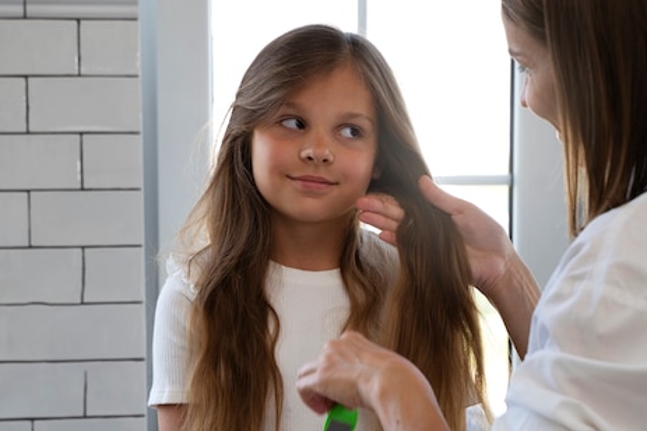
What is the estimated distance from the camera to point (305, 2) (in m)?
1.72

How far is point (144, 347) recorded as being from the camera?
152cm

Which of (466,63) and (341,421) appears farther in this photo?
(466,63)

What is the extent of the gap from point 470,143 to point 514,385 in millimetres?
964

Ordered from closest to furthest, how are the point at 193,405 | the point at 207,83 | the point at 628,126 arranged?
the point at 628,126 < the point at 193,405 < the point at 207,83

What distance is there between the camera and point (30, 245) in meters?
1.49

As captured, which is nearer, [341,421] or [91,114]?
[341,421]

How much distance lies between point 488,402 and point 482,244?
26 cm

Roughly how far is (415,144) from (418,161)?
25 millimetres

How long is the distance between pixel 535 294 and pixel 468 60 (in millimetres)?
540

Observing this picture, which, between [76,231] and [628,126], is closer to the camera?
[628,126]

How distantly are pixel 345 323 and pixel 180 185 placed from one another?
1.36 ft

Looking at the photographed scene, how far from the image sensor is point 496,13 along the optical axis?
1752 millimetres

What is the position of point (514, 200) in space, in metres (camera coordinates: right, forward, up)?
(0.34, 1.78, 0.03)

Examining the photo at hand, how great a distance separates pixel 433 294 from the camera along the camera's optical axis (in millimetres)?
1435

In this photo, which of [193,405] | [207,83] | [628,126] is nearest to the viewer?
[628,126]

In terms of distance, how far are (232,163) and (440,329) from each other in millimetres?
387

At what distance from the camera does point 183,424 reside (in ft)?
4.50

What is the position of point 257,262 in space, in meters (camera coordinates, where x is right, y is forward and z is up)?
(-0.09, 1.43, -0.07)

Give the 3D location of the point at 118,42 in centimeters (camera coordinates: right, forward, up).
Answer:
(-31, 151, 26)

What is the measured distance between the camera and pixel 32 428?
1.50 metres

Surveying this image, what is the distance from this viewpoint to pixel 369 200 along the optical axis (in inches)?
54.3

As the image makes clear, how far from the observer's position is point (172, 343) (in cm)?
139
